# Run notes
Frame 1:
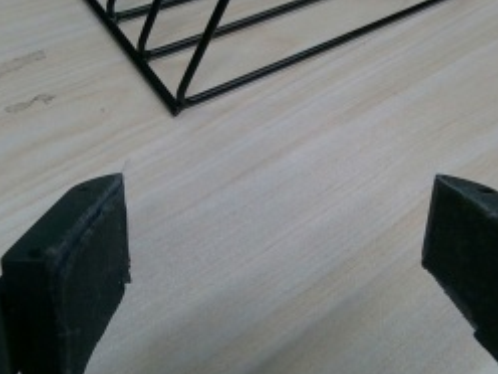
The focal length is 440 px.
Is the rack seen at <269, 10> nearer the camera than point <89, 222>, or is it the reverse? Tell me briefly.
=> Point <89, 222> sits closer.
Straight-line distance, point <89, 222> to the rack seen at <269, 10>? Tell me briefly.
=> About 6.9 inches.
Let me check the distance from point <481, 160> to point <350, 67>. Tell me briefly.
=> Around 2.7 inches, point to point.
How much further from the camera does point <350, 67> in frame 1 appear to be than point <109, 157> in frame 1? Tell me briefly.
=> That's about 1.6 inches.
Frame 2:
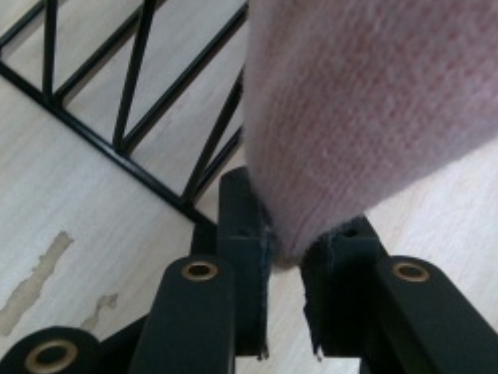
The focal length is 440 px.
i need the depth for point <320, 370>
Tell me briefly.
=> It's roughly 6.1 inches from the lens.
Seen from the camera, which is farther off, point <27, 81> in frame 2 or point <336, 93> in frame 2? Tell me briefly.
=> point <27, 81> in frame 2
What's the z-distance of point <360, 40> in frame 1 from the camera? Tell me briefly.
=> It's roughly 8.4 inches from the lens.
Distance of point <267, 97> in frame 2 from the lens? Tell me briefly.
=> Around 2.9 inches.
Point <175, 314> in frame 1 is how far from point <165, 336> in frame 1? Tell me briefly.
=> About 0.3 inches.
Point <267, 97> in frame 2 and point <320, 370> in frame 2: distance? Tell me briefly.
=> Best guess: 4.6 inches.
